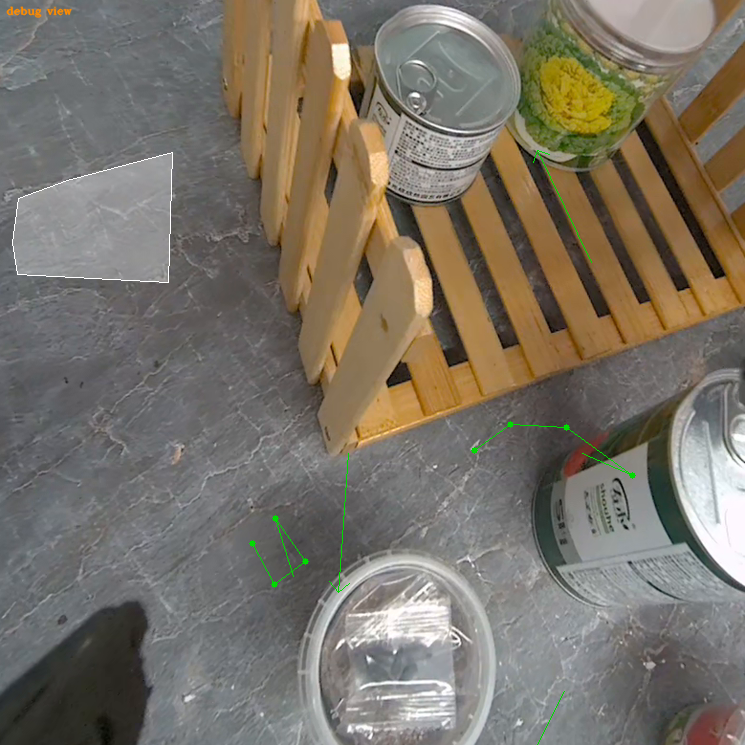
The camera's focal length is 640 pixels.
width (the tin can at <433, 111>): 2.7 in.
